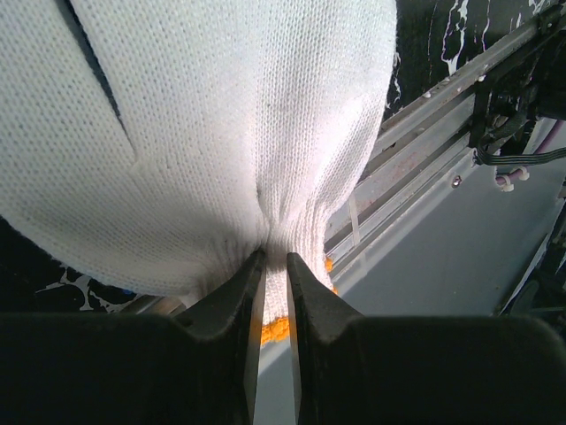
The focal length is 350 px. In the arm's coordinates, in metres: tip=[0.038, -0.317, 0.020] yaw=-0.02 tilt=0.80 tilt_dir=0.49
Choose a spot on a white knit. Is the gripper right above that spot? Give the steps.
White knit: pixel (240, 139)
Spot straight below the gripper: (274, 259)
Offset right in the picture ~ -0.016 m
Offset up in the picture ~ 0.056 m
Picture right, in the arm's axes = (cos(yaw), sin(yaw)) = (cos(-0.02), sin(-0.02)) = (1.000, -0.020)
Picture up, in the arm's axes = (-sin(yaw), cos(yaw)) = (0.020, 1.000)
Move = offset right * picture right + offset up * picture up = -0.016 * (1.000, -0.020) + 0.056 * (0.020, 1.000) = (-0.015, 0.056) m
New position = tip + move = (0.038, -0.317) + (-0.015, 0.056) = (0.023, -0.261) m
Length of the move = sqrt((-0.015)**2 + 0.056**2) = 0.058 m
Lined up (within 0.02 m)? 0.058 >= 0.02, so no
